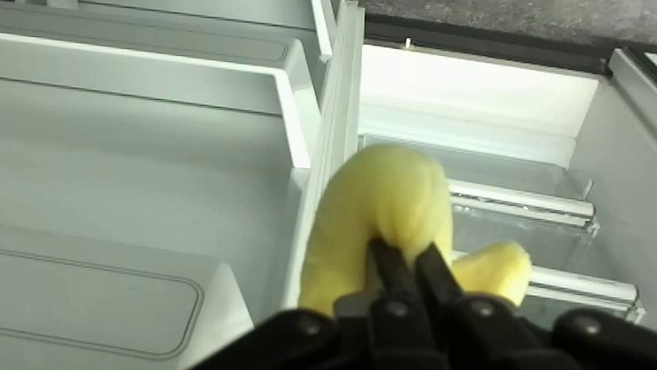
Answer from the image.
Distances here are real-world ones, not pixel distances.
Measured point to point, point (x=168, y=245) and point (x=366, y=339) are 0.477 m apart.
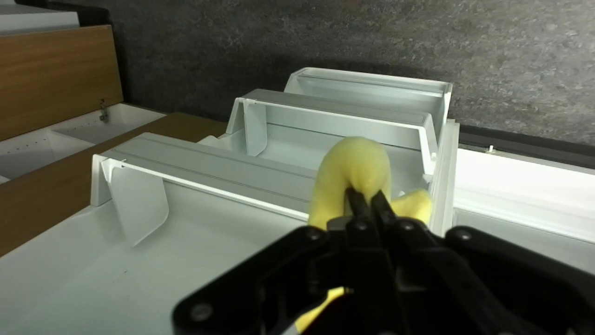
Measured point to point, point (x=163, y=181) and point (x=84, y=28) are 1.326 m apart.
